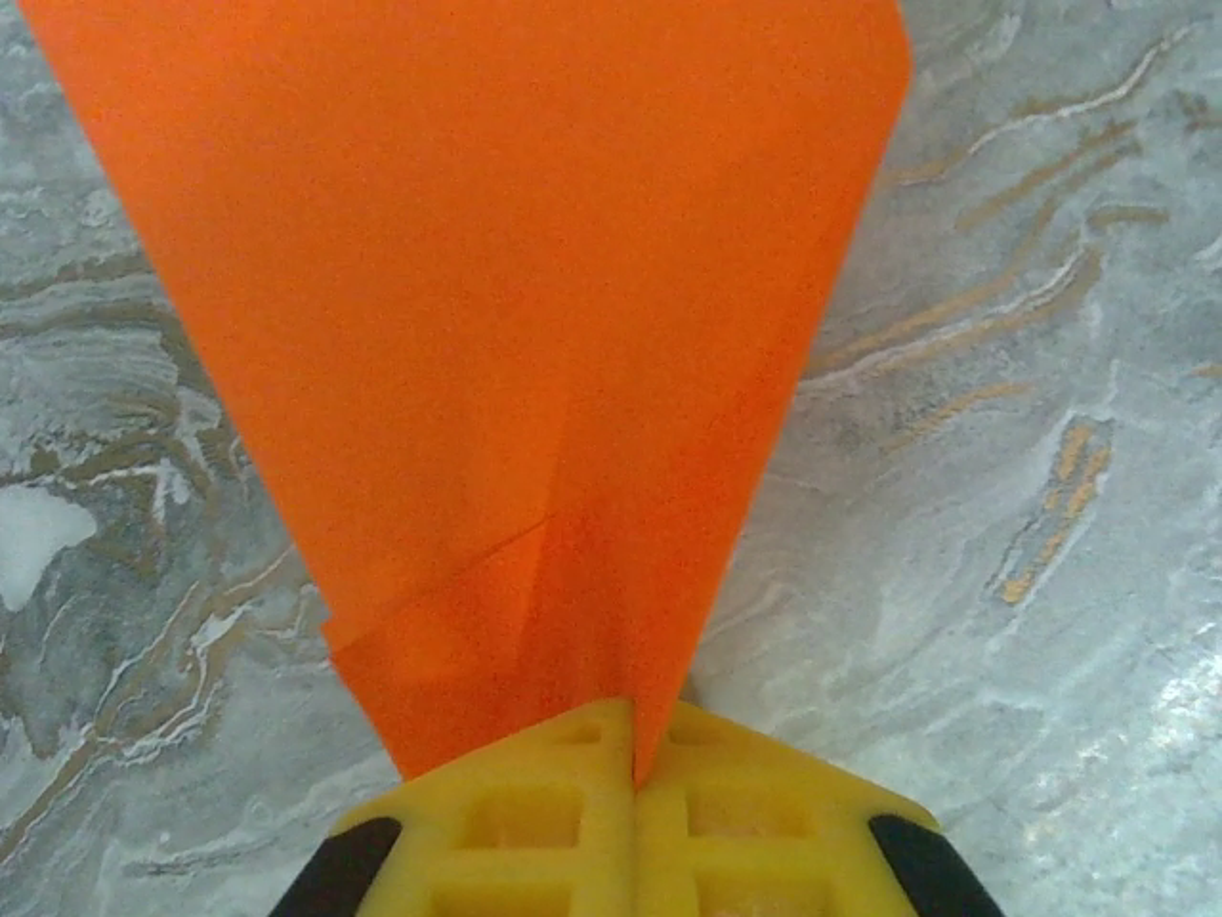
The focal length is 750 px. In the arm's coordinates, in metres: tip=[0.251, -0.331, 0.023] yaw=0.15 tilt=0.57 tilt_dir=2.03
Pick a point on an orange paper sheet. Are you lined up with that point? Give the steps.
Orange paper sheet: pixel (493, 256)
Going straight down, the gripper lands at: (637, 732)
Offset right in the picture ≈ -0.017 m
Offset up in the picture ≈ 0.061 m
Picture right, in the arm's axes = (cos(yaw), sin(yaw)) = (cos(0.15), sin(0.15)) = (0.989, 0.149)
Picture up, in the arm's axes = (-sin(yaw), cos(yaw)) = (-0.149, 0.989)
Move = offset right × picture right + offset up × picture up = -0.017 × (0.989, 0.149) + 0.061 × (-0.149, 0.989) = (-0.026, 0.058) m
Target = tip + move = (0.251, -0.331) + (-0.026, 0.058) = (0.225, -0.273) m
Distance to move = √((-0.026)² + 0.058²) = 0.064 m
Lined up (within 0.02 m)? 0.064 ≥ 0.02, so no
